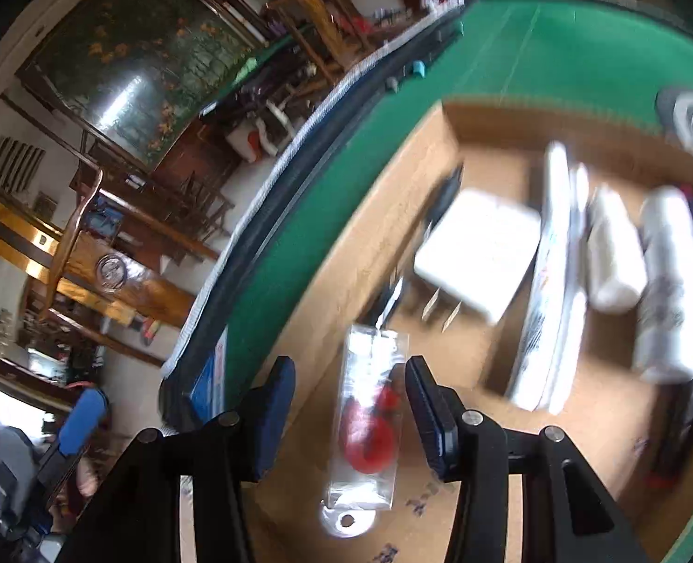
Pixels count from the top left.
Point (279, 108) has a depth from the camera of 158.6 cm.
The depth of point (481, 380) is 11.5 cm.
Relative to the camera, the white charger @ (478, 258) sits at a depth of 11.8 cm.
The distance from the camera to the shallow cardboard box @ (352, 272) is 15.9 cm.
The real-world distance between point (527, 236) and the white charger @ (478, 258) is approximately 2.7 cm.
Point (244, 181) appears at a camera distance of 233.0 cm.
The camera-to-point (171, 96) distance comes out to 194.2 cm.
